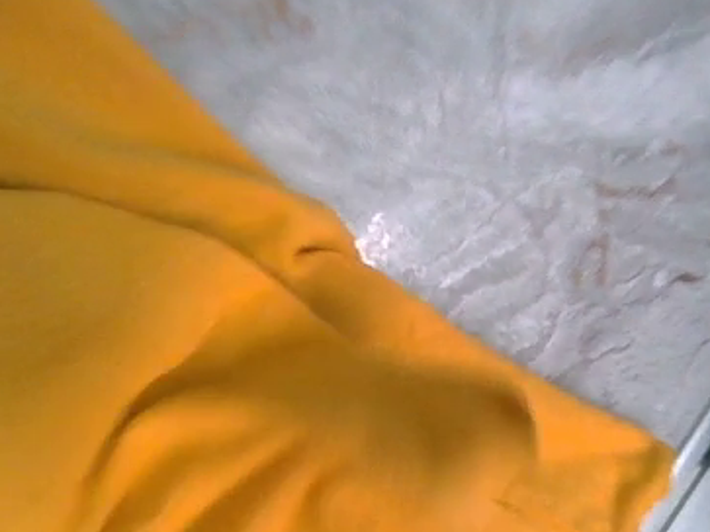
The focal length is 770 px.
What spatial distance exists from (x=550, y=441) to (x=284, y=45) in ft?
0.418

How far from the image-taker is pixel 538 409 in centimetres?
20.8

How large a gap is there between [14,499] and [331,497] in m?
0.067

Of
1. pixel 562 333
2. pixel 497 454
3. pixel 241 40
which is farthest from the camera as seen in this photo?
pixel 562 333

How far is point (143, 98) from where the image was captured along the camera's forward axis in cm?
15.1

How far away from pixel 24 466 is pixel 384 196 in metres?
0.096

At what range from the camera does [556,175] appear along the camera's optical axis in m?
0.211

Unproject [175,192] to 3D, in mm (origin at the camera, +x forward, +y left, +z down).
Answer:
(154, 35, -14)

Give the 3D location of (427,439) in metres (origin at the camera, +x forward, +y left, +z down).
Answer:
(0.183, -0.018, 0.042)

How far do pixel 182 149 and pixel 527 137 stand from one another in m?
0.094

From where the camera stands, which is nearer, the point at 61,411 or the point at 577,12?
the point at 61,411

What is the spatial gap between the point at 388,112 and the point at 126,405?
3.47 inches

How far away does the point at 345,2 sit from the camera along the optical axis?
0.176m

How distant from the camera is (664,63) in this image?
226 mm

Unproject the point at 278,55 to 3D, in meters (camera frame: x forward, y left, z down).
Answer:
(0.169, 0.016, -0.044)

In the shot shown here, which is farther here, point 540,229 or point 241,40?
point 540,229

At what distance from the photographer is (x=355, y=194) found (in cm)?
18.1

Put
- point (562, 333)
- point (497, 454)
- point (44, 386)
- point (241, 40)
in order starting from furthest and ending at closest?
point (562, 333)
point (497, 454)
point (241, 40)
point (44, 386)

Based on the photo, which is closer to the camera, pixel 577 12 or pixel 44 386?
pixel 44 386

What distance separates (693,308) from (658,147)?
2.20 inches

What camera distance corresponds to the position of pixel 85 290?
0.144 meters

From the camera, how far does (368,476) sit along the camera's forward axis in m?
0.177

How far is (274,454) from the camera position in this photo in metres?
0.166
